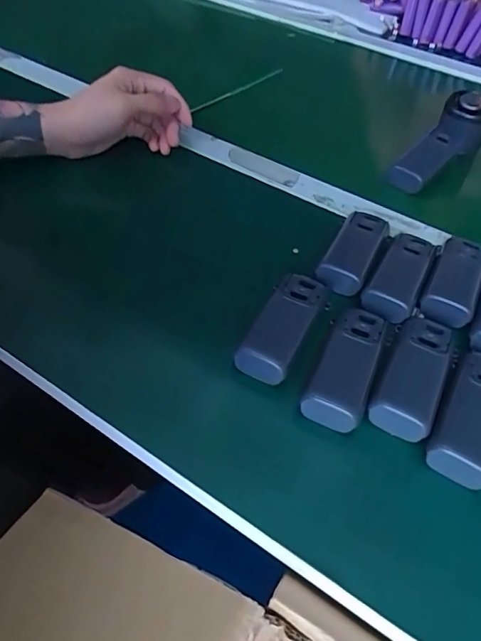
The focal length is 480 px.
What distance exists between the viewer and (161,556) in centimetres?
30.1

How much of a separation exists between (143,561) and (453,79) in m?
0.81

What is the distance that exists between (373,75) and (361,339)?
0.71m

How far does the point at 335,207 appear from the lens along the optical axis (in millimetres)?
478

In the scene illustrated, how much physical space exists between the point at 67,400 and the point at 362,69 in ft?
2.67

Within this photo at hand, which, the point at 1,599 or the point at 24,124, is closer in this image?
the point at 1,599

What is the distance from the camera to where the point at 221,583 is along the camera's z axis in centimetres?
27.5

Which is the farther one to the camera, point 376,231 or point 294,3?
point 294,3

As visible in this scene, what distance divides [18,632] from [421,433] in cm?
28.4

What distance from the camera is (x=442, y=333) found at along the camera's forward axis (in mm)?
364

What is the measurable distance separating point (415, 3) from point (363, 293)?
2.241 feet

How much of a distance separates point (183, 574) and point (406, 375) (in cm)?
19.2

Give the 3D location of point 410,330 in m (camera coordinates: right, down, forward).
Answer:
(0.131, 0.008, 0.369)

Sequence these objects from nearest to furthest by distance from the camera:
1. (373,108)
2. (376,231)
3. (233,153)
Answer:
(376,231), (233,153), (373,108)

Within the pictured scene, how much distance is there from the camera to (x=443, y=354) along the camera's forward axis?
13.52 inches

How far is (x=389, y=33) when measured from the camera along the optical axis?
0.84 meters

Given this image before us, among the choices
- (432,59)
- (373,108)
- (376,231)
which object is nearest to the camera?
(376,231)

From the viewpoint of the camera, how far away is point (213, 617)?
26.2 centimetres

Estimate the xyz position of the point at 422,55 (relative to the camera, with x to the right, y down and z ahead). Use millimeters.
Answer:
(280, -408, 742)

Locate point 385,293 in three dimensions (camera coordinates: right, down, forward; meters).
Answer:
(0.113, -0.021, 0.377)

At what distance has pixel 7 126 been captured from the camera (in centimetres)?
45.2

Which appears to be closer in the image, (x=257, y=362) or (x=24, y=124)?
(x=257, y=362)

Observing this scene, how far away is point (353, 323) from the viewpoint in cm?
36.4
